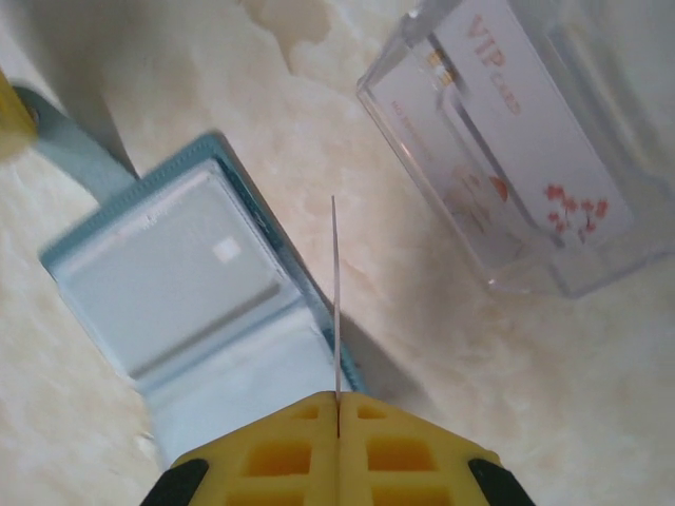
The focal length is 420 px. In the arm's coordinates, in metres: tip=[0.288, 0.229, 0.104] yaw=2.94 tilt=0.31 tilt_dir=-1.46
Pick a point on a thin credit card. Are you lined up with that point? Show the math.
Thin credit card: at (335, 296)
Going straight down, the gripper lands at: (359, 303)
Gap right in the image ≈ -0.011 m
Gap up in the image ≈ 0.003 m
Image right, in the arm's axes = (cos(yaw), sin(yaw)) = (cos(2.94), sin(2.94)) = (-0.980, 0.200)
Image up, in the arm's axes = (-sin(yaw), cos(yaw)) = (-0.200, -0.980)
Move = gap right × image right + gap up × image up = -0.011 × (-0.980, 0.200) + 0.003 × (-0.200, -0.980) = (0.010, -0.005) m
New position = tip + move = (0.288, 0.229) + (0.010, -0.005) = (0.298, 0.224) m
Length of the move = √(0.010² + (-0.005)²) = 0.011 m
Lined up (within 0.02 m)? 0.011 < 0.02, so yes
